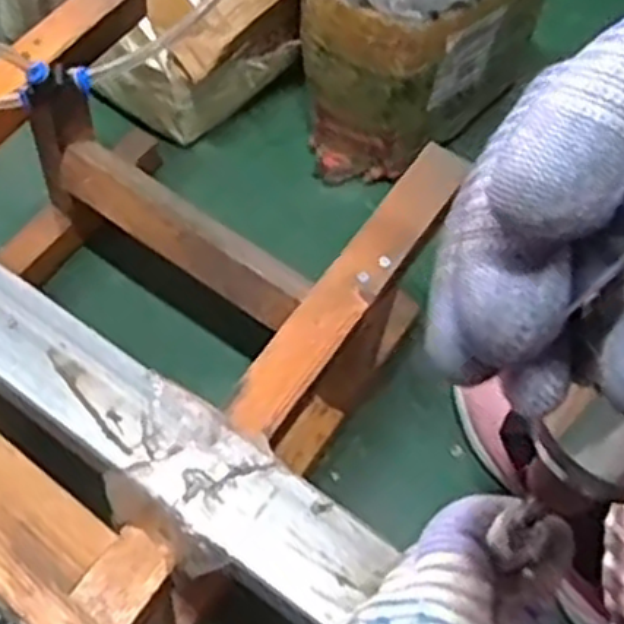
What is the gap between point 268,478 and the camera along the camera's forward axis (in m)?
0.506

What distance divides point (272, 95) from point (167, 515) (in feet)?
2.027

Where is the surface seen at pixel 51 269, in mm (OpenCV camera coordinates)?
(-250, -41, 868)

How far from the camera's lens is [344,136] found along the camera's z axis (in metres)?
0.920

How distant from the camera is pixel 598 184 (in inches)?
5.74

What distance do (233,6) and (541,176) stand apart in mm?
786

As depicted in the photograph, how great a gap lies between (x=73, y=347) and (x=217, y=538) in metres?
0.139

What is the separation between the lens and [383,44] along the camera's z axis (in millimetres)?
795

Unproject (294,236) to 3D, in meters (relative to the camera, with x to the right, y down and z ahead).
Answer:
(-0.018, -0.078, 0.920)

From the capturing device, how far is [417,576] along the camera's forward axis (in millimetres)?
324

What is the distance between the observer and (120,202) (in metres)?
0.775

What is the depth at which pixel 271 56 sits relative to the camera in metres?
0.926

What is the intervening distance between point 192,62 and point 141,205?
182 millimetres

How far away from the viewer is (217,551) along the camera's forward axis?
48.8 centimetres

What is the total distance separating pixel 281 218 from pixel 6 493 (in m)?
0.472

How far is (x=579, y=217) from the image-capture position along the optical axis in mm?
147

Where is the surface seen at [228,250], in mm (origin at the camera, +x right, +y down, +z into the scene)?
(-69, -51, 752)

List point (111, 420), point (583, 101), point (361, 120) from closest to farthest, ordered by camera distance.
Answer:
1. point (583, 101)
2. point (111, 420)
3. point (361, 120)

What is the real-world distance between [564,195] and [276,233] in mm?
782

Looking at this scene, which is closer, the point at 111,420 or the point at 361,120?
the point at 111,420

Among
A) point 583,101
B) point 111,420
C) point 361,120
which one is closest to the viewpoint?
point 583,101

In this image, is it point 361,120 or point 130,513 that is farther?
point 361,120
